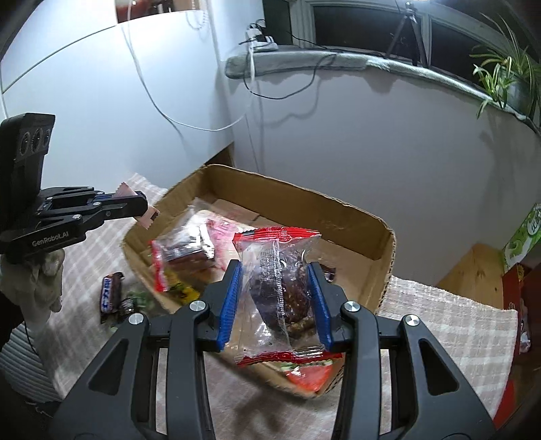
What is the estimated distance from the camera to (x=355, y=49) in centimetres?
85.7

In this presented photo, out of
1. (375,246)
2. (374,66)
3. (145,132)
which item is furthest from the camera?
(145,132)

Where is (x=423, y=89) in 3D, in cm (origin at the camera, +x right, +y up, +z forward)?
(35.1, 28.7, 32.0)

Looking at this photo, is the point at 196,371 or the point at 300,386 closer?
the point at 196,371

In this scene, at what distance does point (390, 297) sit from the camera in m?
0.19

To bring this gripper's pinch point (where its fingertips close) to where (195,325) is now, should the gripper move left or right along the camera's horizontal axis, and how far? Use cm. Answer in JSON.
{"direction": "left", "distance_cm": 3.0}

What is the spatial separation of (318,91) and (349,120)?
112 mm

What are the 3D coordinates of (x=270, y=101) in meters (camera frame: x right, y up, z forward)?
(-0.004, 0.341, 0.567)

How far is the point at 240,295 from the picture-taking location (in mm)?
104

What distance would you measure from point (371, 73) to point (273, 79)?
27.6 centimetres

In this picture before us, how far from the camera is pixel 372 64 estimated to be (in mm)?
340

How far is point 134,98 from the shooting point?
1.205 ft

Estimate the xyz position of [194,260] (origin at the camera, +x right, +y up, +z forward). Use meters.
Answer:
(-0.068, -0.041, 0.173)

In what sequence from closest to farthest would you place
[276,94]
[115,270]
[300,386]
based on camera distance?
[300,386], [115,270], [276,94]

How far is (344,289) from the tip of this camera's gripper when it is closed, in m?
0.11

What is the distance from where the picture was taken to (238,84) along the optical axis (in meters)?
0.57

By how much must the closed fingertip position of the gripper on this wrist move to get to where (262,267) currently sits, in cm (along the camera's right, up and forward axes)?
(-0.6, 1.0, -2.7)

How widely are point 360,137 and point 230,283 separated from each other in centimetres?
53.9

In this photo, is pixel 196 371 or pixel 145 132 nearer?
pixel 196 371

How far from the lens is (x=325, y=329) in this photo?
0.231 feet

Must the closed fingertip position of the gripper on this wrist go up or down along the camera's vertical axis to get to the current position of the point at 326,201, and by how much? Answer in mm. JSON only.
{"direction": "up", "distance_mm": 50}

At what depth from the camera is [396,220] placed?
0.60 m

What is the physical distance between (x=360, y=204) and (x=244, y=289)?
62.1cm

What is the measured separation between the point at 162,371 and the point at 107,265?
19.7 centimetres

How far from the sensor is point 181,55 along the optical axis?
0.42 meters

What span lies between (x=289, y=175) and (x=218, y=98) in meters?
0.37
